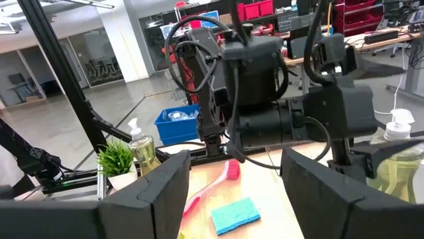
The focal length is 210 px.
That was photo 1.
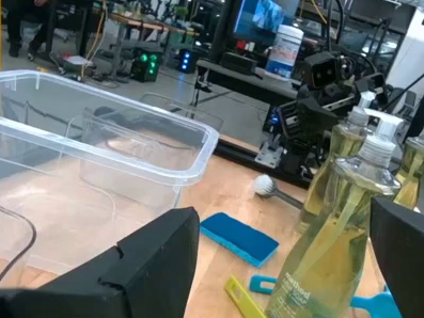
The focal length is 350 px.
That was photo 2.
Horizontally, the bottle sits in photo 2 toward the right.
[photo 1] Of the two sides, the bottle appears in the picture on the left.
